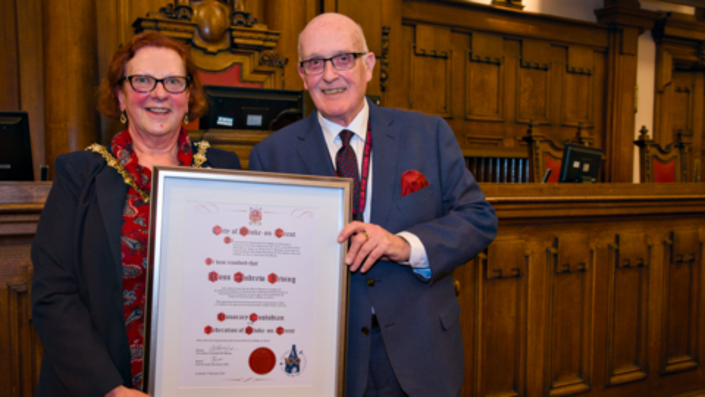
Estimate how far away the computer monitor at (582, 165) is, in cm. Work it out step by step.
Endpoints: (561, 162), (600, 162)
Actual size ≈ 27.9 cm
Size in the image = 600 − 561 = 39 px
Focal length ≈ 500 px
Depth = focal length × actual size ÷ size in the image = 500 × 27.9 ÷ 39 = 357.7 cm
